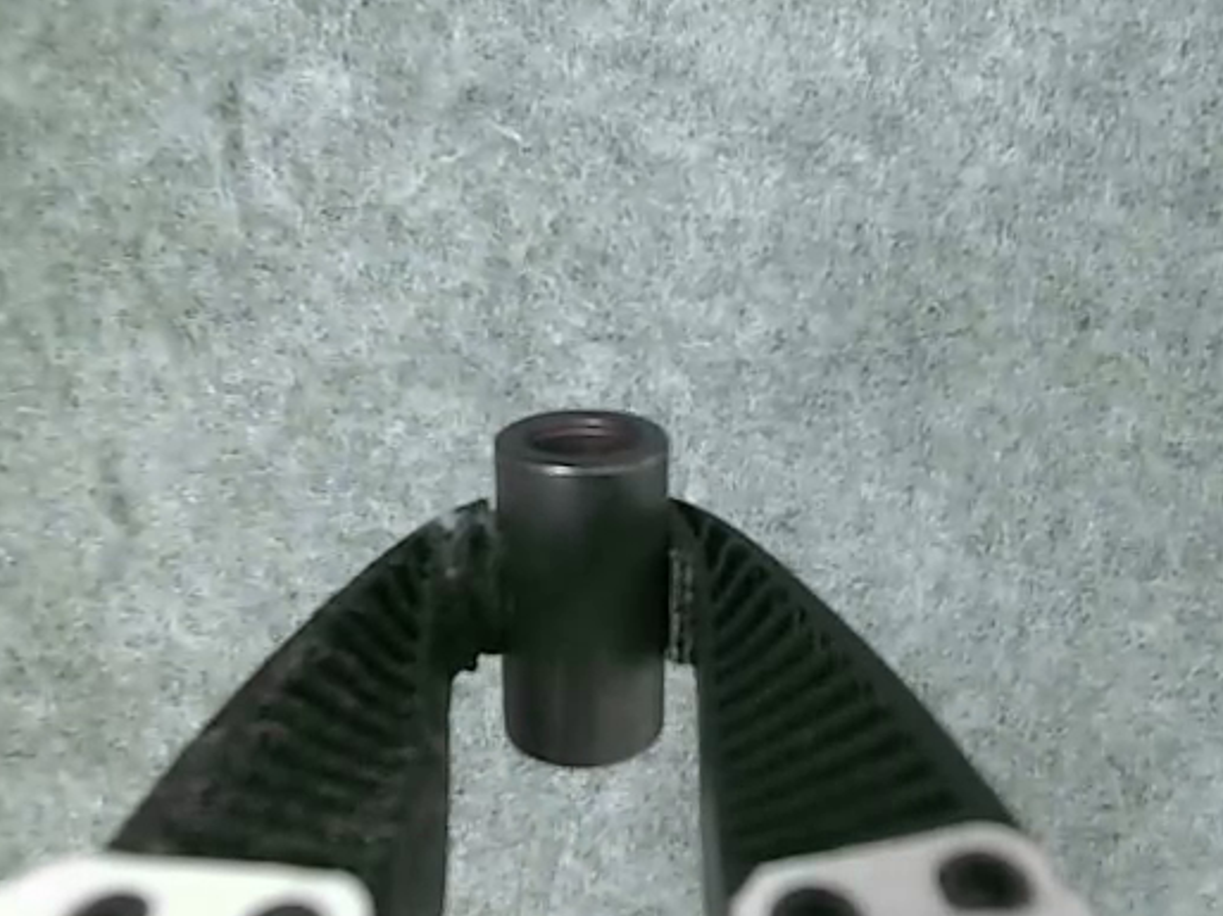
How wide do my fingers need to spread to hold the dark sleeve seen at <584, 586>?
My estimate is 19 mm.
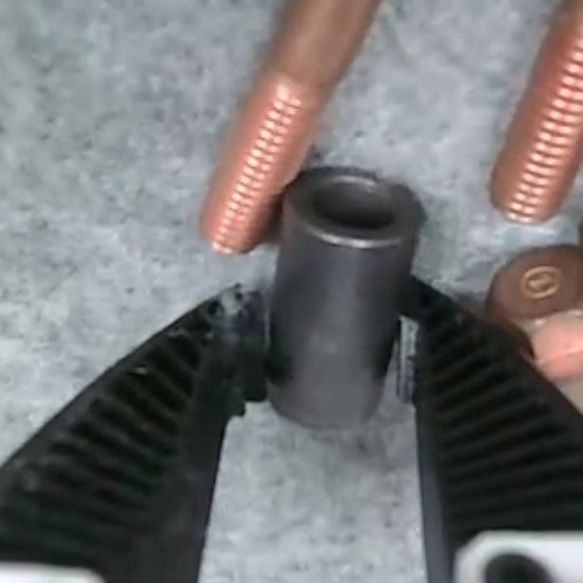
How wide do my fingers need to spread to hold the upright sleeve seen at <343, 272>?
My estimate is 20 mm.
